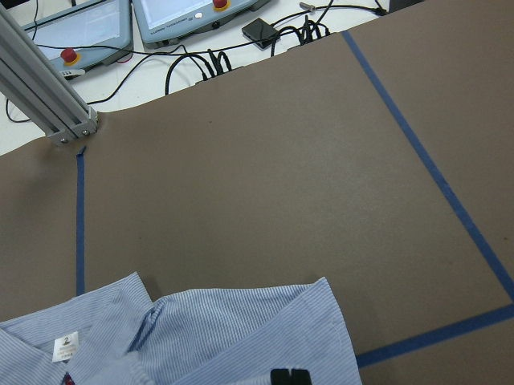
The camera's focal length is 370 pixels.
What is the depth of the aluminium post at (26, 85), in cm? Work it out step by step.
Physical size ≈ 6.8 cm
Edges: (10, 100), (52, 64)
Size in the image = √((52 − 10)² + (100 − 64)²) = 55 px
Depth = focal length × physical size ÷ size in the image = 370 × 6.8 ÷ 55 = 45.7 cm
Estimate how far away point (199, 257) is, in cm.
39.2
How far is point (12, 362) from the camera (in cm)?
37.3
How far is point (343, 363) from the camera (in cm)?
29.8
